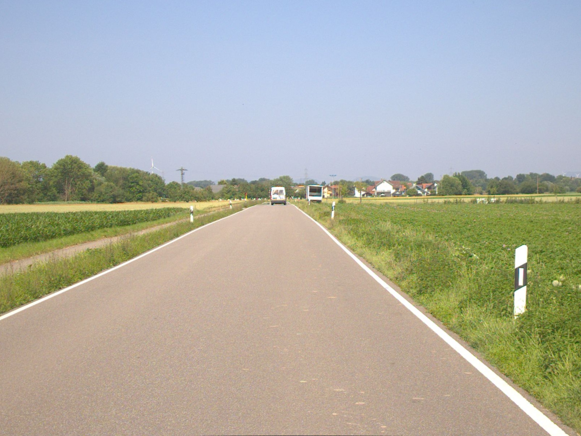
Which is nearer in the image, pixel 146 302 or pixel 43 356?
pixel 43 356

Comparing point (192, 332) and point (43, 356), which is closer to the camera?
point (43, 356)

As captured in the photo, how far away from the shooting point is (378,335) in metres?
13.6

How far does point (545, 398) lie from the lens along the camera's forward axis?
949cm

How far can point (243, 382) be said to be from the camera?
10.1m

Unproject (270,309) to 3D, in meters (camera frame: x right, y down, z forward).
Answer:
(-0.26, 1.20, 16.47)

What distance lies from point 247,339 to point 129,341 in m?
1.29

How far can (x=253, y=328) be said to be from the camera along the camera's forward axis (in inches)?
559

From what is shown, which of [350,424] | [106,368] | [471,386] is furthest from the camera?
[106,368]

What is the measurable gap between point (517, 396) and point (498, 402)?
402 millimetres

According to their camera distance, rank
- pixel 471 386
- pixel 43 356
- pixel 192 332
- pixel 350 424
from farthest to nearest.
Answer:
pixel 192 332
pixel 43 356
pixel 471 386
pixel 350 424

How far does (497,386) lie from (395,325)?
4592 millimetres

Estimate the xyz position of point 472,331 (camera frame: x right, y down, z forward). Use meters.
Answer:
(2.03, 1.25, 13.82)

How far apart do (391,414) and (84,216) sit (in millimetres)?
51995

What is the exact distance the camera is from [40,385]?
33.6 feet

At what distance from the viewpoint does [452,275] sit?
718 inches

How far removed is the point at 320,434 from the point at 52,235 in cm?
4065

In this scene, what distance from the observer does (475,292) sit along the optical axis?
1573cm

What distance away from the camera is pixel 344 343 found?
12769 mm

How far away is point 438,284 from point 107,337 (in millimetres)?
5974

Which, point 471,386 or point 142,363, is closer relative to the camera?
point 471,386

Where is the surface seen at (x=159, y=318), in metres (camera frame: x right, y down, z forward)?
(-1.63, 1.25, 15.51)

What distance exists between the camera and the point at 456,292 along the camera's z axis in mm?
16952
